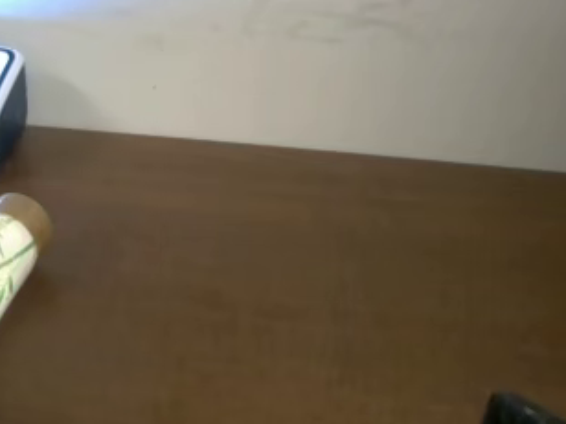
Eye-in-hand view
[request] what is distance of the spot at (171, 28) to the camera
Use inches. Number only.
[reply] 22.5
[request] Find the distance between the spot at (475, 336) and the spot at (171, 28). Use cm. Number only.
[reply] 38.4
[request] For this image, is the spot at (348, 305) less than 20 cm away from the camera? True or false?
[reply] False.
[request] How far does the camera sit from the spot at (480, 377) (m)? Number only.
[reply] 0.372
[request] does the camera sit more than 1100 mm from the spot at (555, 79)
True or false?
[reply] False.
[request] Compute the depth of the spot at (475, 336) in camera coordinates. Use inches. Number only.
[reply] 16.0
